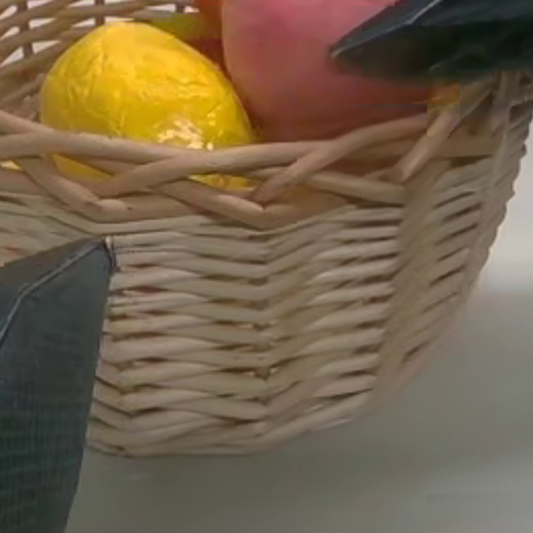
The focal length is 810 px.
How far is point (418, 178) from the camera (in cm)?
18.0
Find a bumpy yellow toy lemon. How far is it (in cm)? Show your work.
Pixel: (141, 94)
Edges: (52, 69), (237, 97)
Size in pixels = sqrt((237 - 52)^2 + (97 - 69)^2) = 187 px
Actual size: about 5.4 cm
Distance from the camera = focal length * actual size / size in pixels = 810 * 5.4 / 187 = 23.4 cm
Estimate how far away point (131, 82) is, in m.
0.22
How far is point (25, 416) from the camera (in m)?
0.07
